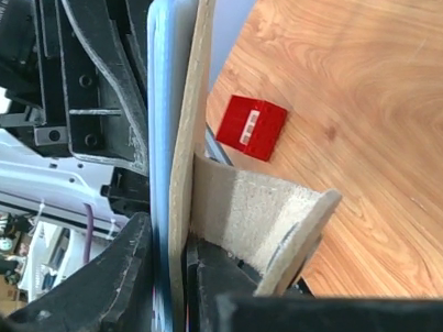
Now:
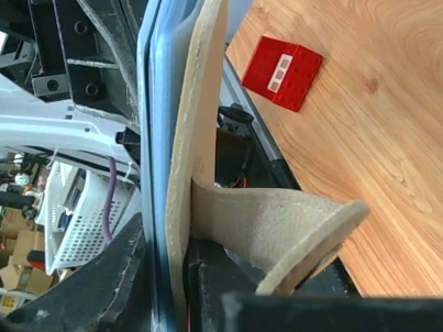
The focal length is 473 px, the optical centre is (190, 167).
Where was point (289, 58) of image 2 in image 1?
[257, 113]
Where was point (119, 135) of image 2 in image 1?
[104, 188]
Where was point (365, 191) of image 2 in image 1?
[330, 228]
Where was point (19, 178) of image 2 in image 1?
[2, 243]
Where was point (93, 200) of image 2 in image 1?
[78, 258]
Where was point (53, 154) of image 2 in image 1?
[37, 214]
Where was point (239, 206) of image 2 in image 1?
moved
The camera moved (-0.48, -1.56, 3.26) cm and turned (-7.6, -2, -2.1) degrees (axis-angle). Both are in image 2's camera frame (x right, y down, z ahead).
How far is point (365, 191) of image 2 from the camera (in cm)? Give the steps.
Match in image 1: (330, 228)
Lens distortion: small
Corrected for the turn = (330, 228) rotated by (7.6, 2, 2.1) degrees = (346, 171)
Disparity in y = 171 - 191 = -20 px
Pixels from centre = 171 - 167 = 4 px
Depth = (focal length * move down - pixels from centre * move ahead) / disparity = (473 * (-1.56) - 4 * 3.26) / (-20) = (-737.88 - 13.04) / (-20) = -750.92 / (-20) = 37.5 cm
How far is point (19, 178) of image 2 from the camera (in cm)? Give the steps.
Match in image 1: (2, 243)
Lens distortion: small
Corrected for the turn = (2, 243) rotated by (7.6, 2, 2.1) degrees = (21, 173)
Disparity in y = 173 - 178 = -5 px, too small to triangulate
Depth by eye ~ 138.4 cm
